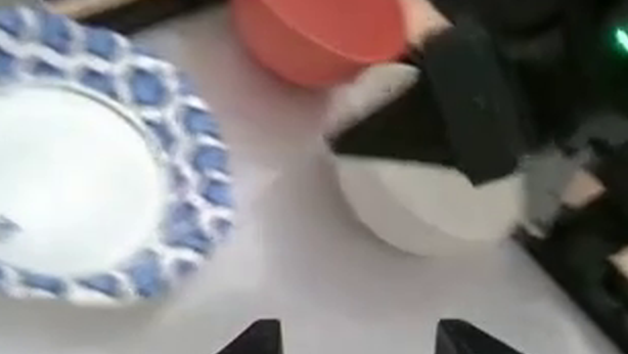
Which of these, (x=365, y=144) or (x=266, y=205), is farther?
(x=266, y=205)

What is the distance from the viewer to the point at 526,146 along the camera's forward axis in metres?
0.289

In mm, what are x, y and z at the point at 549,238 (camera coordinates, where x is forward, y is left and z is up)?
(588, -208, -55)

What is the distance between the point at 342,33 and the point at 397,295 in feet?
0.729

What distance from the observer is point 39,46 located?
1.278ft

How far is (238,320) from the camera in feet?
1.291

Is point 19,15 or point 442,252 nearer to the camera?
point 19,15

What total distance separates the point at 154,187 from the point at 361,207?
0.140m

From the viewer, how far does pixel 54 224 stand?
363 millimetres

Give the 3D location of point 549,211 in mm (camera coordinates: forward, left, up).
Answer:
(603, -212, -32)

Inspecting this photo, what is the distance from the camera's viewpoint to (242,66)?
20.54 inches

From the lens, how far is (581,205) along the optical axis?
0.588m

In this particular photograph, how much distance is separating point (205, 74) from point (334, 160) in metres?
0.117

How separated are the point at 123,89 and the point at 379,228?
0.626 ft

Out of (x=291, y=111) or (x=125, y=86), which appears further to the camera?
(x=291, y=111)

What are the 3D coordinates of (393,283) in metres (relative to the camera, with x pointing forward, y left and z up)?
(0.480, -0.058, -0.078)

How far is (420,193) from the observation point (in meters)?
0.450

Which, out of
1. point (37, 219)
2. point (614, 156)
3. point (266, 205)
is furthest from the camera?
point (614, 156)

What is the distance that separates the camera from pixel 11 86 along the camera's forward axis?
15.08 inches

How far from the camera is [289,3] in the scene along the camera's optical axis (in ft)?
1.814

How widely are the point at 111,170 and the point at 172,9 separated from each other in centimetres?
15.7

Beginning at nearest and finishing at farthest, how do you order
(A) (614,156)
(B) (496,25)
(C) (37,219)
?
(B) (496,25) < (C) (37,219) < (A) (614,156)

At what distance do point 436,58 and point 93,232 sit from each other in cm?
22.1
